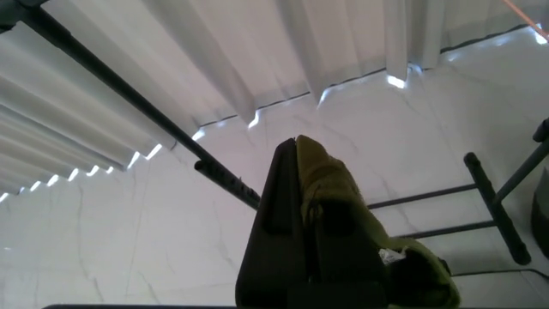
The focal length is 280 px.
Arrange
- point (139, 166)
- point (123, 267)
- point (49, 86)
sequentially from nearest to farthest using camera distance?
point (49, 86), point (123, 267), point (139, 166)

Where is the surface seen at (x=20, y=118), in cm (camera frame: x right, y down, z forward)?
(-123.8, -18.1, 133.3)

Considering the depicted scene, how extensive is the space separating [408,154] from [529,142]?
0.415 m

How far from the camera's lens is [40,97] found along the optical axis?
1.288 metres

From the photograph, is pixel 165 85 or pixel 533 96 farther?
pixel 165 85

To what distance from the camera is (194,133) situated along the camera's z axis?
1.678m

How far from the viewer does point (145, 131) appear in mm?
1590

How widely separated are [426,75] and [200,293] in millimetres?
1460

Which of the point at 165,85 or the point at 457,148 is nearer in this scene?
the point at 457,148

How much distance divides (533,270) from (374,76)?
3.231 feet

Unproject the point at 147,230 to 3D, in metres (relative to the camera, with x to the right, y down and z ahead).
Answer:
(-0.700, 0.416, 1.519)

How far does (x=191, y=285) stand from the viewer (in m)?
1.282

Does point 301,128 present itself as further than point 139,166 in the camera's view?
No

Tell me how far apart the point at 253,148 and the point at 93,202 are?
114.6cm

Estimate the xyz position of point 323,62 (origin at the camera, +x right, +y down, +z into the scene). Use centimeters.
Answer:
(24.2, -45.3, 135.1)

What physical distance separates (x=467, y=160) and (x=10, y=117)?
2043 mm

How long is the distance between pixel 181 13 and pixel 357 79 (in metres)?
0.888

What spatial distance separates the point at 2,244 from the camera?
6.321 feet

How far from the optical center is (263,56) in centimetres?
129.3

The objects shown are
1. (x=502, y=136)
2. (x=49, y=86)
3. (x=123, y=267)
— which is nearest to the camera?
(x=502, y=136)

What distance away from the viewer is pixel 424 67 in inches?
51.69

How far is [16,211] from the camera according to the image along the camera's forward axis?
6.643 feet

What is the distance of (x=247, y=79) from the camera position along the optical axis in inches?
56.01
